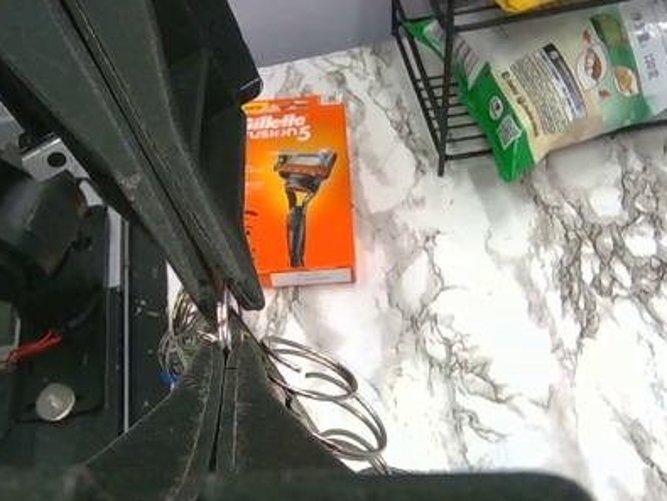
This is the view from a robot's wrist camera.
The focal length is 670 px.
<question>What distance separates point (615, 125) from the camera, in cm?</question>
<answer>The depth is 53.4 cm.</answer>
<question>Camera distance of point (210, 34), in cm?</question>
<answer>Its depth is about 19.0 cm.</answer>
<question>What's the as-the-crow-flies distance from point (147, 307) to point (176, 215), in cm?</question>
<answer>Close to 39.3 cm.</answer>
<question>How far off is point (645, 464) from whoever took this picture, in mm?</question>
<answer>Its depth is about 422 mm.</answer>
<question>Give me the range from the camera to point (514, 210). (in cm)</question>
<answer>Somewhere near 54.6 cm.</answer>
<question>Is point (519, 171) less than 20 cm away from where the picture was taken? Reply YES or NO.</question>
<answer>NO</answer>
